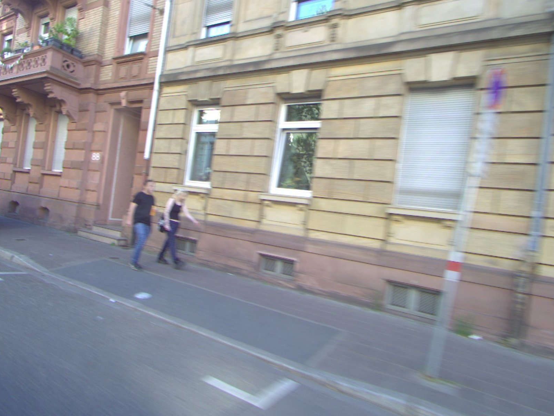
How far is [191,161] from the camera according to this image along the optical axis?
9099mm

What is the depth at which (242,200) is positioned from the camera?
25.3ft

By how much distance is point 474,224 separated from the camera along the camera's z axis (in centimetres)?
540

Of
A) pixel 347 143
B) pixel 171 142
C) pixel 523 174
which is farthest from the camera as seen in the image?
pixel 171 142

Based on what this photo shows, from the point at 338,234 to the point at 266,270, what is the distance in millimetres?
1863

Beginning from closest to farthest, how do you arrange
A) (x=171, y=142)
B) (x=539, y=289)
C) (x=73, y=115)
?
(x=539, y=289) < (x=171, y=142) < (x=73, y=115)

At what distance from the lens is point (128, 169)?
11364 millimetres

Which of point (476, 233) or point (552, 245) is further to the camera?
point (476, 233)

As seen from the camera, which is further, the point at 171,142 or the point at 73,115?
the point at 73,115

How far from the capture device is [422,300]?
5850 millimetres

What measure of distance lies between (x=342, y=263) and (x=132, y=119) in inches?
343

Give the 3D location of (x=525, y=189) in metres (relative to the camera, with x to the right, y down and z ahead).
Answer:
(3.69, -0.26, 5.14)

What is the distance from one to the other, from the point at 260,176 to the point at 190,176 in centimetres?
251

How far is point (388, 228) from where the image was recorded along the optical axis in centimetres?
616

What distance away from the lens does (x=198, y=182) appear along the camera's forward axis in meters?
8.92

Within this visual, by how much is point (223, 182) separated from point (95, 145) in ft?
17.9

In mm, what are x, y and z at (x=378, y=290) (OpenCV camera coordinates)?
(1774, 1387, 5964)

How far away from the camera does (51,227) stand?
1130 cm

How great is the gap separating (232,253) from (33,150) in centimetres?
976

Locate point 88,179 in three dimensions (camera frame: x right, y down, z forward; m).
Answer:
(-6.07, -0.89, 10.92)

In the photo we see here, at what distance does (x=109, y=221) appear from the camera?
10.9 m

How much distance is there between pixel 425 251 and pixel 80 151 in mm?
10555

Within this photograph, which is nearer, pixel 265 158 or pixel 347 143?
pixel 347 143
